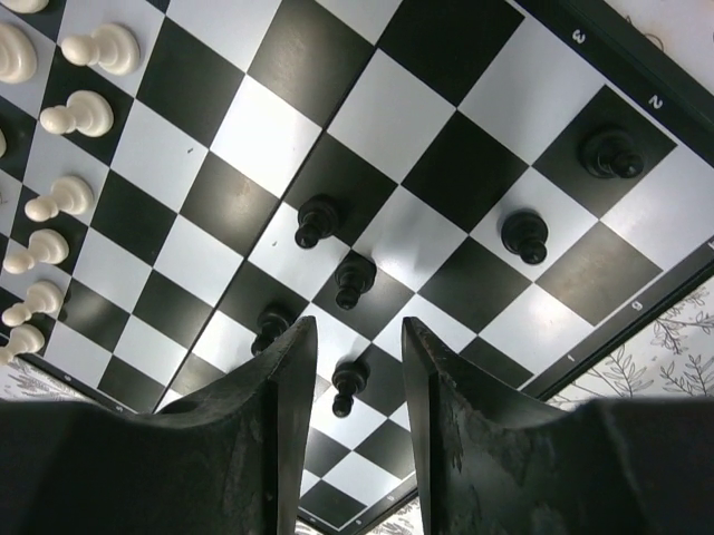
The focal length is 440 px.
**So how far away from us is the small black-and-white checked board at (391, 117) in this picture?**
146mm

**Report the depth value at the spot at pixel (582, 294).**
164mm

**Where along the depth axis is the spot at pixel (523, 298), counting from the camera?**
168mm

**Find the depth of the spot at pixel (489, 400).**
79mm

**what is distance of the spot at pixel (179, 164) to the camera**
166mm

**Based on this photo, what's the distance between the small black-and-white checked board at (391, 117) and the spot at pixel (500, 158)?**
39mm

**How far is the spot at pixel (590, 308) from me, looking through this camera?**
166mm

